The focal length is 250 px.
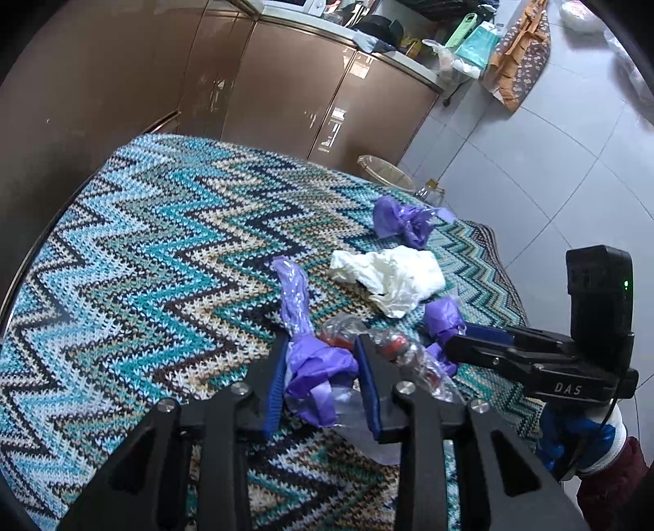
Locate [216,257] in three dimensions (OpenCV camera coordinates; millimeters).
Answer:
(-75, -12, 164)

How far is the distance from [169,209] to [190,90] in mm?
513

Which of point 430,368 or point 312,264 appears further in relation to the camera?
point 312,264

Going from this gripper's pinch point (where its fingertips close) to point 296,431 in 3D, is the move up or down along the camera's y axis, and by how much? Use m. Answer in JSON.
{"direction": "down", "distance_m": 0.048}

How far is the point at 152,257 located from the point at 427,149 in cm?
120.2

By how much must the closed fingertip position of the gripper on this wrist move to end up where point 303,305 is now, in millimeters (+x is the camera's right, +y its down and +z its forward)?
(-10, -20, -10)

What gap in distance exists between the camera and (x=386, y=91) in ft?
2.926

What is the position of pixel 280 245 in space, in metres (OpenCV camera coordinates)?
(-0.034, -0.023, 0.195)

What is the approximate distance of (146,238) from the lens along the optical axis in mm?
147

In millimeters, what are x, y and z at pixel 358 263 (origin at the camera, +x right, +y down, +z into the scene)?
(26, -9, 187)

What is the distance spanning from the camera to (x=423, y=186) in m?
1.063

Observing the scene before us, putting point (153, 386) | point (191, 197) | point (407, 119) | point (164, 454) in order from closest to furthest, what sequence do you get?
point (164, 454) → point (153, 386) → point (191, 197) → point (407, 119)

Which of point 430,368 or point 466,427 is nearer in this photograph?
point 466,427

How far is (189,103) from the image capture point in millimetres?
459

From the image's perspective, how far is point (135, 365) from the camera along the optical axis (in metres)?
0.099

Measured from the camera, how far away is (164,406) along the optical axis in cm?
6.3

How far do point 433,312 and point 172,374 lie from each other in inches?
7.18

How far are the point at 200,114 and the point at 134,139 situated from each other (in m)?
0.514

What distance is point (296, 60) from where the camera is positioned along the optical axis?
29.86 inches

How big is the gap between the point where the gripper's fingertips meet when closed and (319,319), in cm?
3.7

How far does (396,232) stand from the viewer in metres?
0.246

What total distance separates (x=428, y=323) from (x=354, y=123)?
44.49 inches

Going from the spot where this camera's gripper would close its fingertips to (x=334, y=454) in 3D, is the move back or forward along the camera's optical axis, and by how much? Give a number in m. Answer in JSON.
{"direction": "back", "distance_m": 0.019}

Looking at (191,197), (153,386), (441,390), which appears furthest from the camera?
(191,197)

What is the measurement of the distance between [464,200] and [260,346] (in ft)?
3.545

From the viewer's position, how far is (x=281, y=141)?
106.7cm

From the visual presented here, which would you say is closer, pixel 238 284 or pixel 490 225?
pixel 238 284
